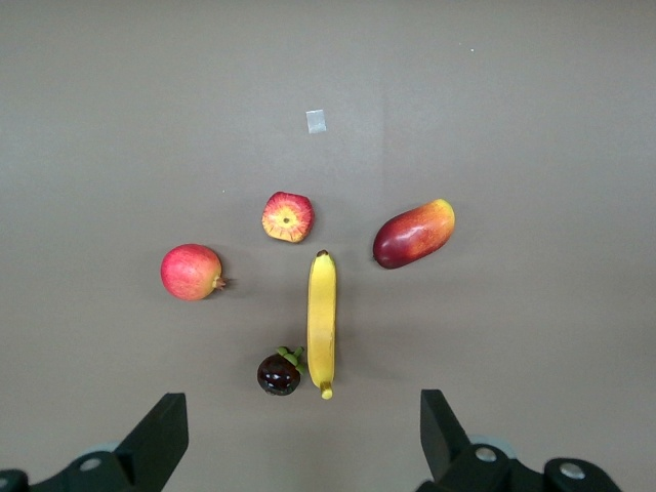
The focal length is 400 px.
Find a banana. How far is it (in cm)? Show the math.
Location: (323, 321)
Opposite edges: (320, 390), (322, 251)
Size in pixels = sqrt((322 - 320)^2 + (390 - 251)^2) = 139 px
Real size ≈ 18.4 cm
Distance = focal length * real size / size in pixels = 400 * 18.4 / 139 = 52.9 cm
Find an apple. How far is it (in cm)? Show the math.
Location: (287, 217)
Opposite edges: (264, 211), (313, 223)
Size in pixels = sqrt((313 - 264)^2 + (223 - 211)^2) = 50 px
Real size ≈ 6.4 cm
Distance = focal length * real size / size in pixels = 400 * 6.4 / 50 = 51.2 cm
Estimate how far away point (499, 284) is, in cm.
57.1
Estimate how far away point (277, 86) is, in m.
0.540
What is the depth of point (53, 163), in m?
0.564
